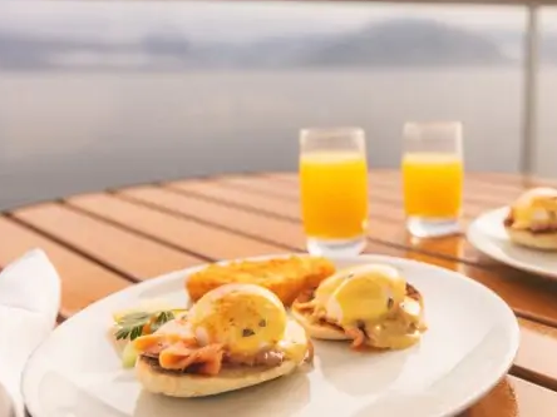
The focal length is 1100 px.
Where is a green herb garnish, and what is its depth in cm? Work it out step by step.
Pixel: (138, 323)
Endpoints: (116, 332), (173, 313)
Span in pixels = √((173 − 116)² + (332 − 313)²) = 60 px
True span ≈ 3.5 cm
Depth = focal length × true span ÷ span in pixels = 1100 × 3.5 ÷ 60 = 64.2 cm
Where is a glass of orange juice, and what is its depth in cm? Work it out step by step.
Pixel: (334, 189)
Endpoints: (330, 128), (336, 253)
Span in pixels = √((336 − 330)² + (253 − 128)²) = 125 px
True span ≈ 10.1 cm
Depth = focal length × true span ÷ span in pixels = 1100 × 10.1 ÷ 125 = 88.9 cm
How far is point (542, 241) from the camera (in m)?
0.802
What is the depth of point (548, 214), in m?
0.802
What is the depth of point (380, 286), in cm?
64.5
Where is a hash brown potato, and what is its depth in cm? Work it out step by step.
Pixel: (264, 276)
Endpoints: (187, 281), (334, 271)
Span in pixels = √((334 − 187)² + (281 − 271)²) = 147 px
True span ≈ 9.4 cm
Depth = focal length × true span ÷ span in pixels = 1100 × 9.4 ÷ 147 = 70.3 cm
